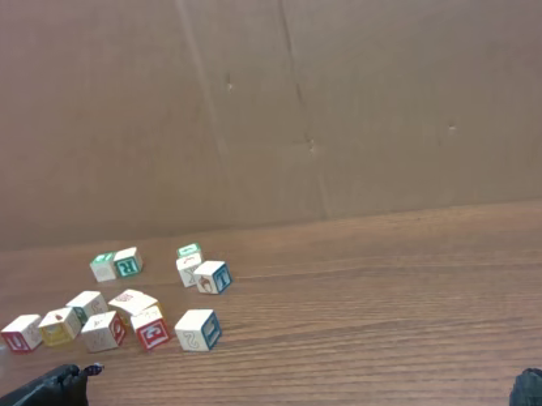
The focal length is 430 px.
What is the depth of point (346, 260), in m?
0.529
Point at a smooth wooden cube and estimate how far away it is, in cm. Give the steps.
Pixel: (146, 321)
Endpoints: (142, 311), (159, 344)
Span in pixels = √((159 - 142)² + (344 - 311)²) = 37 px
Actual span ≈ 3.9 cm
Depth = focal length · actual span / span in pixels = 430 · 3.9 / 37 = 45.3 cm
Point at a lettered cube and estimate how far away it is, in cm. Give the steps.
Pixel: (213, 278)
Endpoints: (195, 277), (230, 277)
Span in pixels = 230 - 195 = 35 px
Actual span ≈ 4.2 cm
Depth = focal length · actual span / span in pixels = 430 · 4.2 / 35 = 51.6 cm
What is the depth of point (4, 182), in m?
0.811
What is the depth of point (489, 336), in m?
0.358
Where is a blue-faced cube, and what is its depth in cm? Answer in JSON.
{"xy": [126, 260], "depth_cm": 60.7}
